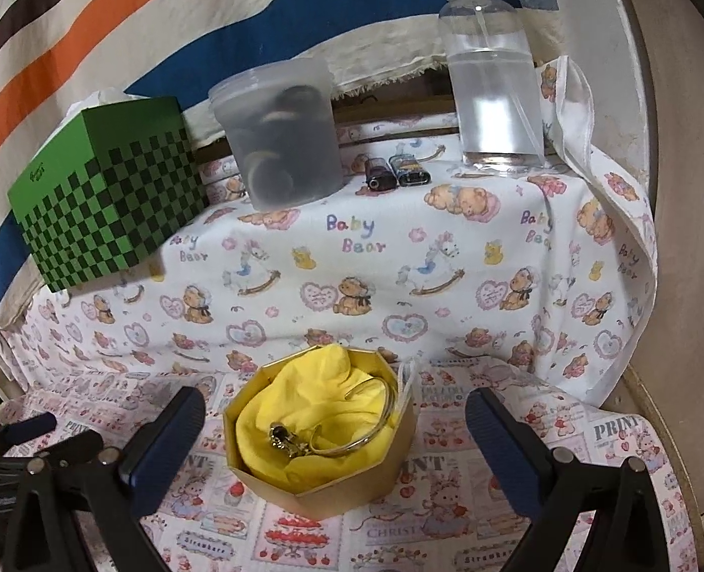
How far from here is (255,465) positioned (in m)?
0.15

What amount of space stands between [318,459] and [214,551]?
99 millimetres

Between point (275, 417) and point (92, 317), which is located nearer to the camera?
point (275, 417)

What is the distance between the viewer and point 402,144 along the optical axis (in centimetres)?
26.8

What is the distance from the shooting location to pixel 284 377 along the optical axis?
0.22 metres

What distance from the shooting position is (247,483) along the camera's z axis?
0.15 meters

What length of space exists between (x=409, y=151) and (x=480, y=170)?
0.280 ft

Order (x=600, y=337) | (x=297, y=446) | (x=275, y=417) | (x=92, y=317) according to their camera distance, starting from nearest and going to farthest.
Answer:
(x=297, y=446), (x=275, y=417), (x=600, y=337), (x=92, y=317)

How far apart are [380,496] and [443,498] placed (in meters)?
0.04

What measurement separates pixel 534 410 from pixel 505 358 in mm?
66

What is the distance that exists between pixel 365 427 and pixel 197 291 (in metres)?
0.17

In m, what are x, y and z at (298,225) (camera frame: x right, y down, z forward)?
(-0.035, -0.040, 0.198)

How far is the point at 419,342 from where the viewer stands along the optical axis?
0.822ft

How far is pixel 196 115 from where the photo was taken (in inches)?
9.72

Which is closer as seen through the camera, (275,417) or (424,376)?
(275,417)

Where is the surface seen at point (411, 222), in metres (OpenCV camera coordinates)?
(0.038, -0.040, 0.190)

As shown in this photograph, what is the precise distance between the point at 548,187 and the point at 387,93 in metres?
0.23

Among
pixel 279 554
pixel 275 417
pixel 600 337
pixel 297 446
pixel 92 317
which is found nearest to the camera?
pixel 279 554

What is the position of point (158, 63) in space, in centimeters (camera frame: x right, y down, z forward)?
(-18.9, -22.8, 20.3)

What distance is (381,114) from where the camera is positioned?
283mm

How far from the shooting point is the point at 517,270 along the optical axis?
0.681 ft

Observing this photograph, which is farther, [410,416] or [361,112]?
[361,112]

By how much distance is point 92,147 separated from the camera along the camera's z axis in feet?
0.47
